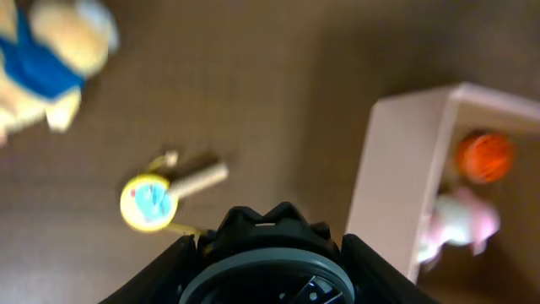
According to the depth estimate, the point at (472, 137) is three hundred eleven millimetres from the camera.
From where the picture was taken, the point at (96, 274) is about two hundred fifty-eight millimetres away.
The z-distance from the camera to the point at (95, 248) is two hundred fifty-seven millimetres.
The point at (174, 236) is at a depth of two hundred sixty-nine millimetres.
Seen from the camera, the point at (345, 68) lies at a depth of two hundred ninety millimetres.
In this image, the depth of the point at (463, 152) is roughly three hundred six millimetres.
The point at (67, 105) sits two hundred thirty millimetres from the camera.
